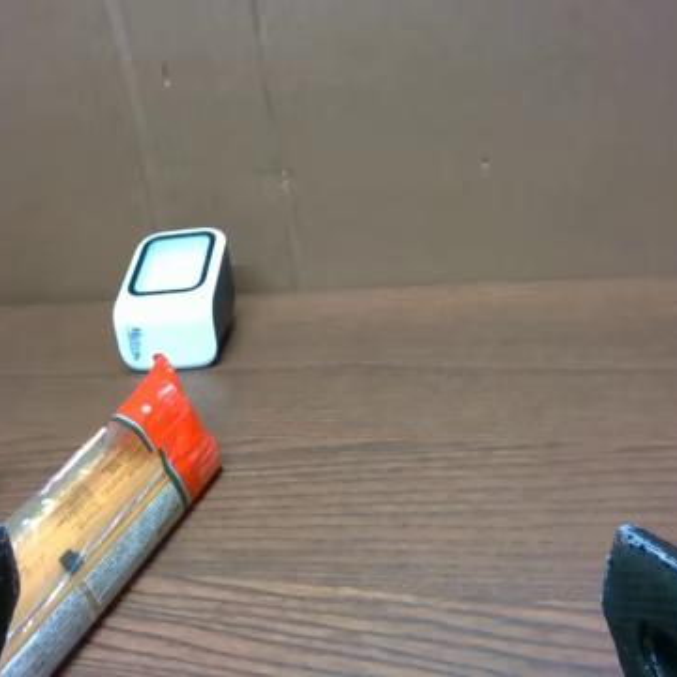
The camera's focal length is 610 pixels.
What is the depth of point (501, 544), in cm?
31.8
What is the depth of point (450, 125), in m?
0.559
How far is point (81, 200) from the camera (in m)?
0.678
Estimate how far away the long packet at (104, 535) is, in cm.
31.5
